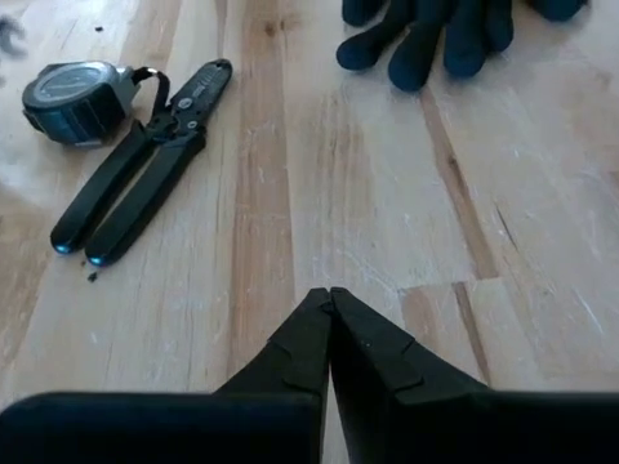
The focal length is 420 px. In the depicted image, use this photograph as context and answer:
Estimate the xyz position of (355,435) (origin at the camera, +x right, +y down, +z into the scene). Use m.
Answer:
(0.009, 0.039, 0.079)

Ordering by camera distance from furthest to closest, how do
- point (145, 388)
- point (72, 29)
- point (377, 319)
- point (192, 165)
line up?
point (72, 29) > point (192, 165) > point (145, 388) > point (377, 319)

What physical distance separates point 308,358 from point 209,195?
17.3 cm

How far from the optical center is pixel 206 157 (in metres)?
0.245

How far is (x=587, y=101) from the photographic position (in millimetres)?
226

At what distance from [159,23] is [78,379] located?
0.989 feet

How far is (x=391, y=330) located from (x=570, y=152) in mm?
179

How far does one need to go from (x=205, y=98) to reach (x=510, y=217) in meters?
0.190

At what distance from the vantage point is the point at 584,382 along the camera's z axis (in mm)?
149

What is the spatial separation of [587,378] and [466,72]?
0.169 metres

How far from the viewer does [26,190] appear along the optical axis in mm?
253

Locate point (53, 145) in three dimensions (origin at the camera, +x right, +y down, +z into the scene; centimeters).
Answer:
(-17.4, -5.9, 27.5)

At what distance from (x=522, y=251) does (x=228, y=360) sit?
5.22 inches

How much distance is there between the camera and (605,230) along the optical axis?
0.181m

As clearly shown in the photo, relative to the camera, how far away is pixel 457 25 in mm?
251

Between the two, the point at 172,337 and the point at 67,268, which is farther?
the point at 67,268

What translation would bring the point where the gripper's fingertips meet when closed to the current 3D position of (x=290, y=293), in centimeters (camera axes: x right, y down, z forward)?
(-1.4, 0.7, 7.6)

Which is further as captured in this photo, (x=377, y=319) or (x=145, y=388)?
(x=145, y=388)

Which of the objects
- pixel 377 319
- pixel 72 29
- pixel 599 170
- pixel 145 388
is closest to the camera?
pixel 377 319

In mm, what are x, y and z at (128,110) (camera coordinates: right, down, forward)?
(-119, -80, 269)

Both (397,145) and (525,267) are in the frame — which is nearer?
(525,267)

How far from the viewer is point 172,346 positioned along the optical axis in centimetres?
17.8

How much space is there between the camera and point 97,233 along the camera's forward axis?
211mm

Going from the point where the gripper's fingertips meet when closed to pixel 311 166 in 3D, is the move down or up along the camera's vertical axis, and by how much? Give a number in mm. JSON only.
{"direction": "up", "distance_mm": 55}

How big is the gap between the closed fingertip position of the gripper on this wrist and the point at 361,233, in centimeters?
9.3

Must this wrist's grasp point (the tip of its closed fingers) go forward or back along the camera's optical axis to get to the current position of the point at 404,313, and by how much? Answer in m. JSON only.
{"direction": "forward", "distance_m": 0.063}

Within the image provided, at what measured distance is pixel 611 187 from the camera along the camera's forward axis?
0.193 metres
